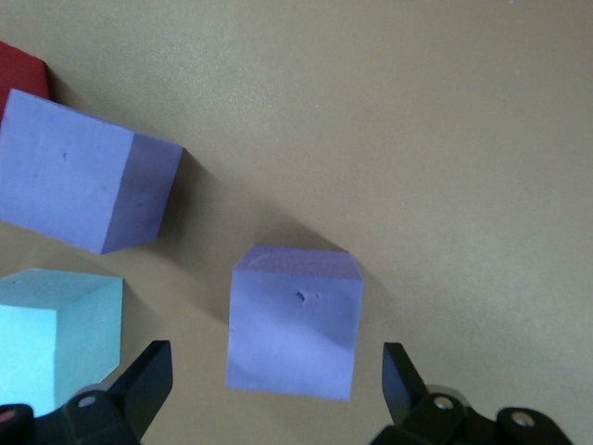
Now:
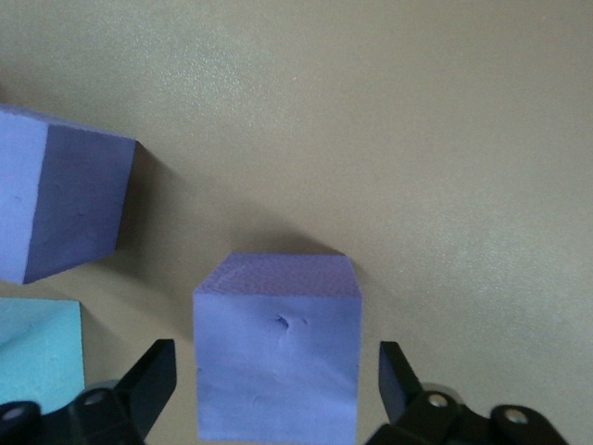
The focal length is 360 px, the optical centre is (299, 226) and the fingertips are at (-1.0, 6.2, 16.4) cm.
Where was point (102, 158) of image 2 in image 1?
[160, 160]
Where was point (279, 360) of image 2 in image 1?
[295, 326]
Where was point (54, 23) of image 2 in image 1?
[125, 49]
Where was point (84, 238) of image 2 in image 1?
[141, 224]
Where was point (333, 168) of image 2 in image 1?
[343, 180]
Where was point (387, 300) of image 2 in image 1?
[381, 292]
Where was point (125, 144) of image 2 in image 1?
[176, 149]
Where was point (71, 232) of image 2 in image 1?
[134, 217]
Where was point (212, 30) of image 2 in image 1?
[253, 63]
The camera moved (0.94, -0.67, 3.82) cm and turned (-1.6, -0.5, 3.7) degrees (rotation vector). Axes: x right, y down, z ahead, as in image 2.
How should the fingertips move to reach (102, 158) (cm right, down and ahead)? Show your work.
Same point in image 1: (160, 160)
Lens distortion: small
Without the rotation = (160, 160) rotated by (1.6, 0.5, -3.7) degrees = (159, 159)
Disparity in x = 159 - 102 = 57 px
Pixels from centre = 159 - 299 = -140 px
Depth = (focal length * move right - pixels from centre * move ahead) / disparity = (360 * 0.94 - (-140) * 3.82) / 57 = (338.4 - (-534.8)) / 57 = 873.2 / 57 = 15.3 cm
Right of the camera = (x - centre x) * depth / focal length = (102 - 299) * 15.3 / 360 = -8.4 cm
Down from the camera = (y - centre y) * depth / focal length = (158 - 226) * 15.3 / 360 = -2.9 cm
From the fingertips = (right, down, depth) - fingertips = (-8.4, -2.9, 15.3) - (-1.0, 6.2, 16.4) = (-7.4, -9.1, -1.1) cm
Would closing now pinch that exact spot? no
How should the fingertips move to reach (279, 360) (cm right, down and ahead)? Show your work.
Same point in image 1: (295, 326)
Lens distortion: small
Without the rotation = (295, 326) rotated by (1.6, 0.5, -3.7) degrees = (304, 315)
Disparity in y = 315 - 360 = -45 px
Pixels from centre = 315 - 226 = 89 px
Depth = (focal length * move down - pixels from centre * move ahead) / disparity = (360 * (-0.67) - 89 * 3.82) / (-45) = (-241.2 - 339.98) / (-45) = -581.18 / (-45) = 12.9 cm
Right of the camera = (x - centre x) * depth / focal length = (279 - 299) * 12.9 / 360 = -0.7 cm
Down from the camera = (y - centre y) * depth / focal length = (360 - 226) * 12.9 / 360 = 4.8 cm
From the fingertips = (right, down, depth) - fingertips = (-0.7, 4.8, 12.9) - (-1.0, 6.2, 16.4) = (0.3, -1.4, -3.5) cm
Would closing now pinch that exact spot? maybe
